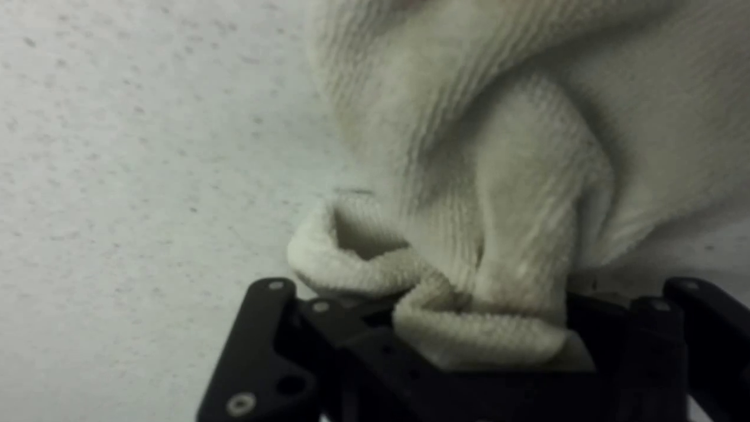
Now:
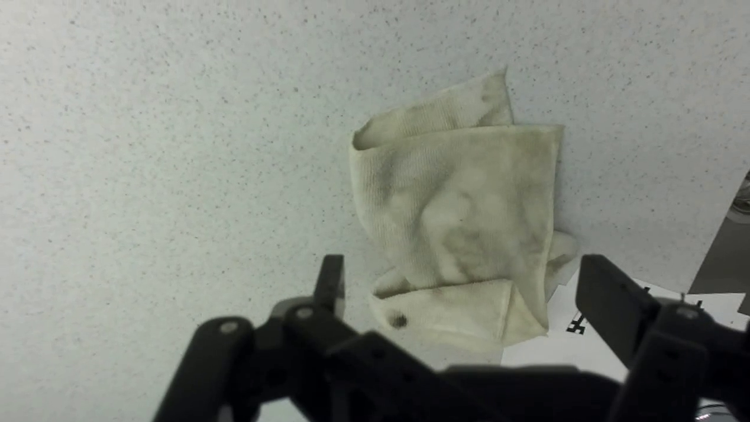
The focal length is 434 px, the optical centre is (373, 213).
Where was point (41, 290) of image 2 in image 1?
[69, 191]
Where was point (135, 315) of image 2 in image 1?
[264, 247]
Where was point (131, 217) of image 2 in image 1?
out of view
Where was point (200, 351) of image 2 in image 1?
on the gripper
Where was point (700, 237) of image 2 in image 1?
out of view
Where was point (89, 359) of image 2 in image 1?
[190, 335]
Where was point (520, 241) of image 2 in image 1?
out of view
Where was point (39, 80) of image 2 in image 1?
out of view
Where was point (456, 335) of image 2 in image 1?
out of view
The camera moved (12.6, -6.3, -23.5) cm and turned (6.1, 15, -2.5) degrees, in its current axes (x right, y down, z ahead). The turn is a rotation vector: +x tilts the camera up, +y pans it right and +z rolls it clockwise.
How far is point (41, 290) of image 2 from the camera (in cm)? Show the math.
Same point in image 1: (69, 191)
Lens distortion: small
Without the rotation = (69, 191) rotated by (-6.1, -15, 2.5) degrees = (-143, 218)
Shift in x = -143 - 41 = -184 px
Pixels from centre = -143 - 373 = -516 px
Depth = (focal length · move right - pixels from centre · move ahead) / shift = (434 · 12.6 - (-516) · (-23.5)) / (-184) = (5468.4 - 12126) / (-184) = -6657.6 / (-184) = 36.2 cm
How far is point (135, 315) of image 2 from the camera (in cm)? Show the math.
Same point in image 1: (264, 247)
Lens distortion: small
Without the rotation = (264, 247) rotated by (-6.1, -15, 2.5) degrees = (126, 293)
Shift in y = 293 - 315 = -22 px
Pixels from centre = 293 - 213 = 80 px
Depth = (focal length · move down - pixels from centre · move ahead) / shift = (434 · (-6.3) - 80 · (-23.5)) / (-22) = (-2734.2 - (-1880)) / (-22) = -854.2 / (-22) = 38.8 cm
